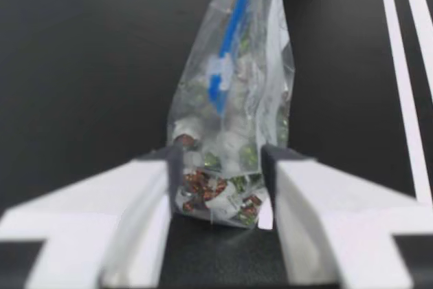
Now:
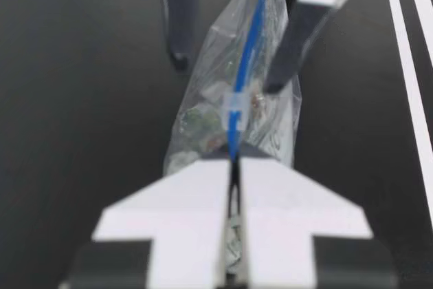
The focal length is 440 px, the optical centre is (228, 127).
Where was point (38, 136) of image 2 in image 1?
[52, 105]
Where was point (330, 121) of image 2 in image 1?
[322, 92]
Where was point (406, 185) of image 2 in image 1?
[391, 149]
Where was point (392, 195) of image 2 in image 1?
[378, 157]
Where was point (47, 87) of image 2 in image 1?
[59, 61]
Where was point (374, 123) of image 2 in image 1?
[363, 93]
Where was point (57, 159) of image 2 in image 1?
[70, 126]
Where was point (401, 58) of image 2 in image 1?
[390, 34]
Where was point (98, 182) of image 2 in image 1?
[109, 146]
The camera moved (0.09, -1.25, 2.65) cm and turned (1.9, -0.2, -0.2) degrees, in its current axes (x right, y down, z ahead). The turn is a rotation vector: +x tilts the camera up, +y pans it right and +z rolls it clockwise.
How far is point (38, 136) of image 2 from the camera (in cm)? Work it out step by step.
Same point in image 1: (52, 105)
Lens distortion: small
Corrected for the turn = (52, 105) rotated by (-1.9, 0.2, 0.2) degrees = (54, 119)
Shift in y = 119 - 136 = -17 px
Pixels from centre = 119 - 127 = -8 px
Depth = (focal length * move down - pixels from centre * move ahead) / shift = (440 * (-1.25) - (-8) * 2.65) / (-17) = (-550 - (-21.2)) / (-17) = -528.8 / (-17) = 31.1 cm
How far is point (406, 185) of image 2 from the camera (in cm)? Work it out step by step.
Same point in image 1: (391, 149)
Lens distortion: small
Corrected for the turn = (391, 149) rotated by (-1.9, 0.2, 0.2) degrees = (393, 164)
Shift in y = 164 - 185 = -21 px
Pixels from centre = 164 - 127 = 37 px
Depth = (focal length * move down - pixels from centre * move ahead) / shift = (440 * (-1.25) - 37 * 2.65) / (-21) = (-550 - 98.05) / (-21) = -648.05 / (-21) = 30.9 cm
